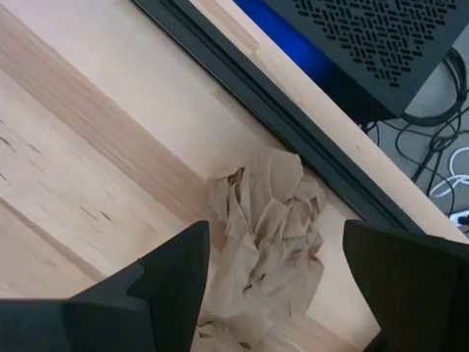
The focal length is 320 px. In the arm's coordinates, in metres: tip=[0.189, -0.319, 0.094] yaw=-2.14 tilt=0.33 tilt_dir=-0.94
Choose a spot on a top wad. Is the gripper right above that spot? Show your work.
Top wad: pixel (265, 230)
Spot straight below the gripper: (251, 204)
Gap right in the image ≈ 0.007 m
Gap up in the image ≈ -0.015 m
Image right, in the arm's axes = (cos(yaw), sin(yaw)) = (cos(-2.14), sin(-2.14)) = (-0.539, -0.842)
Image up, in the arm's axes = (-sin(yaw), cos(yaw)) = (0.842, -0.539)
Move = gap right · image right + gap up · image up = 0.007 · (-0.539, -0.842) + (-0.015) · (0.842, -0.539) = (-0.016, 0.002) m
New position = tip + move = (0.189, -0.319) + (-0.016, 0.002) = (0.173, -0.317) m
Distance to move = √((-0.016)² + 0.002²) = 0.016 m
Lined up (within 0.02 m)? 0.016 < 0.02, so yes
